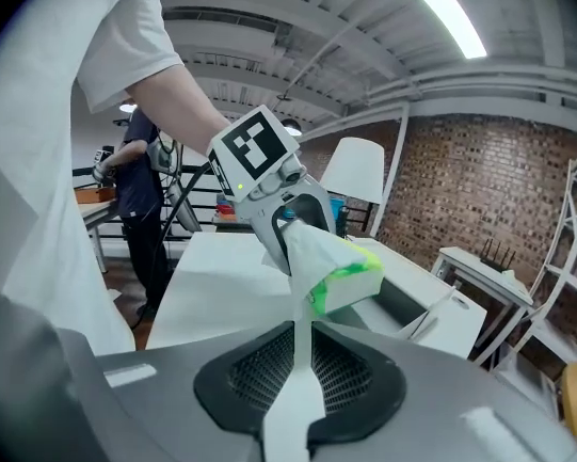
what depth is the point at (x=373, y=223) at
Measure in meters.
2.390 m

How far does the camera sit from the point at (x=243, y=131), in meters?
0.139 m

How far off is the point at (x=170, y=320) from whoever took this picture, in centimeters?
18.9 cm

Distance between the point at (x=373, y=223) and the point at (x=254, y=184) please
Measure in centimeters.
263.7 cm

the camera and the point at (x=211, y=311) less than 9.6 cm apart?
no

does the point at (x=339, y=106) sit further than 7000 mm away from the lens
no

